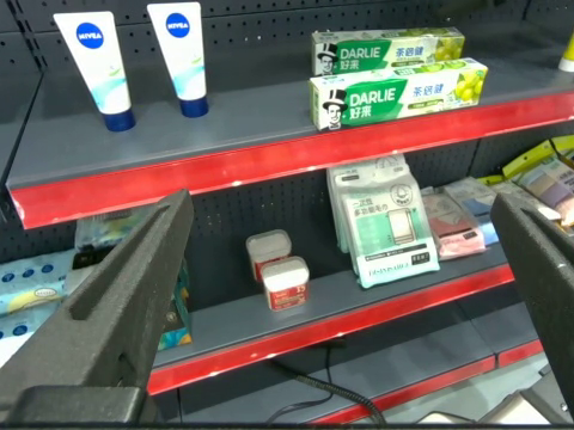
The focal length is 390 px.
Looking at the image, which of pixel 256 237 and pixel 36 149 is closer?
pixel 36 149

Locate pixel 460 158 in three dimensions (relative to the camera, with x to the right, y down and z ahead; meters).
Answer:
(0.442, -0.145, 0.971)

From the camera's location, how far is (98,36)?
1.413 feet

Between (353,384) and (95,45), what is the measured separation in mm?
974

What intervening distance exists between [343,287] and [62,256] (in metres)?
0.555

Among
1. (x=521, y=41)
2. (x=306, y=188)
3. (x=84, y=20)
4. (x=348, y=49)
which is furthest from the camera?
(x=306, y=188)

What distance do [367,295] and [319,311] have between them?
0.341 feet

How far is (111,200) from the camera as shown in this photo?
445 mm

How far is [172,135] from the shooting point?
0.471m

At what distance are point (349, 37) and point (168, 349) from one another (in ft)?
2.122

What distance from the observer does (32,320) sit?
0.745 metres

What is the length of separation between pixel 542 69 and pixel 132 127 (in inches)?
23.62

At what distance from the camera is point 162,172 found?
443 millimetres

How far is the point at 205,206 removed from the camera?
82.9 cm

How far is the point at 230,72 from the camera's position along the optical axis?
604 millimetres

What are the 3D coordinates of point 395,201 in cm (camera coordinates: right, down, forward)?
(22.9, -2.9, 82.1)

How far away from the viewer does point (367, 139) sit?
47.9 centimetres

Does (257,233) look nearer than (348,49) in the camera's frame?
No

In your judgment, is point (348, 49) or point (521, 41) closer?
point (348, 49)

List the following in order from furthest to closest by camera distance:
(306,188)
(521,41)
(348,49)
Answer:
(306,188), (521,41), (348,49)

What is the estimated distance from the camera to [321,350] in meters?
1.112

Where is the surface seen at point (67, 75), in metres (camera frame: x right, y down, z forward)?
(-0.332, -0.211, 0.619)

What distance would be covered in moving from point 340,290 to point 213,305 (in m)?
0.266
